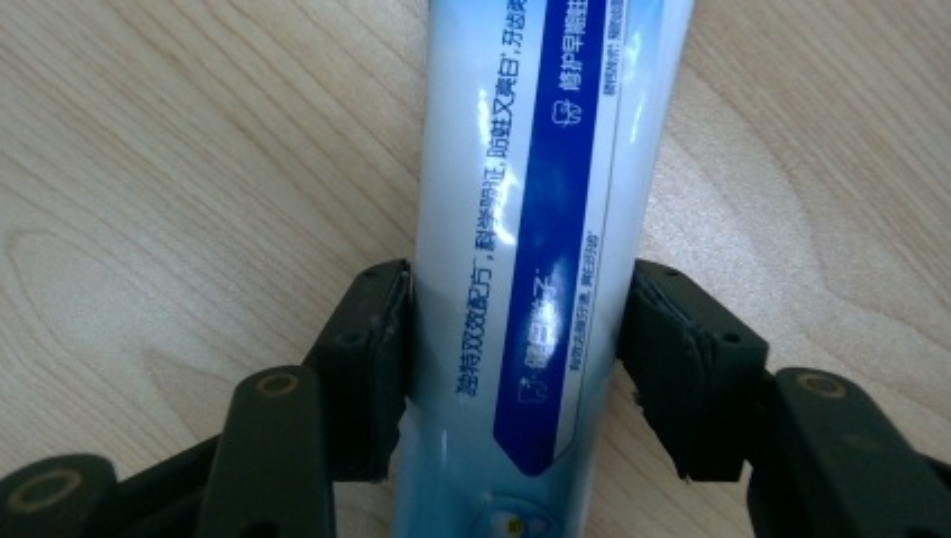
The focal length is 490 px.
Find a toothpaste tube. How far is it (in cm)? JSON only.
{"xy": [552, 70], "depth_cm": 7.4}
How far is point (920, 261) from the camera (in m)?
0.108
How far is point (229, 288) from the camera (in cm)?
11.7
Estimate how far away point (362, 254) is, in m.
0.115
